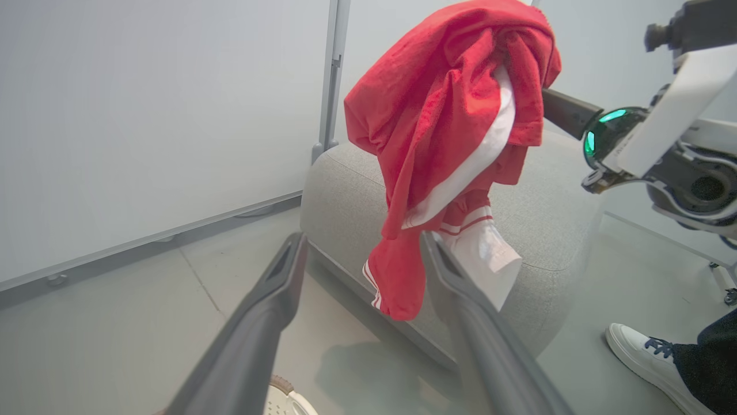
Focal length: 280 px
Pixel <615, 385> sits 58.9 centimetres from the camera.
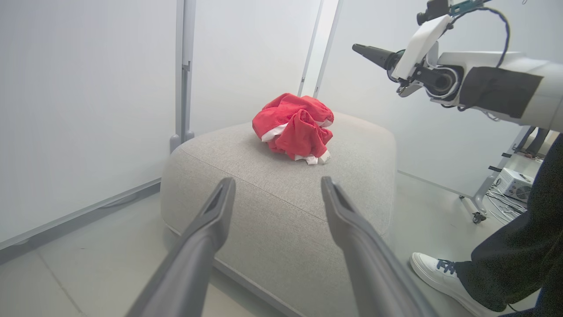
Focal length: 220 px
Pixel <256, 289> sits 46.0 centimetres from the camera.
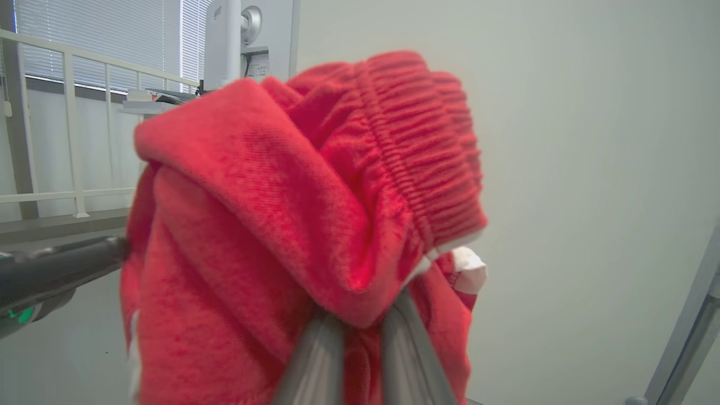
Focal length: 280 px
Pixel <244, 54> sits 106.2 centimetres from the camera.
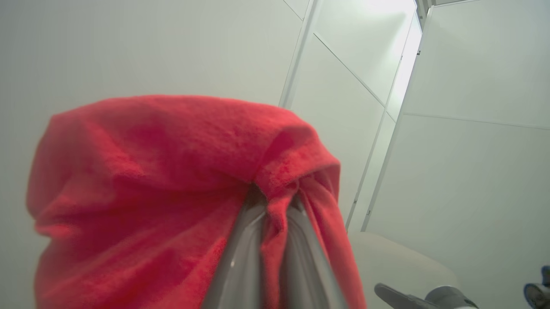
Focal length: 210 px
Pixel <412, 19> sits 145.4 centimetres from the camera.
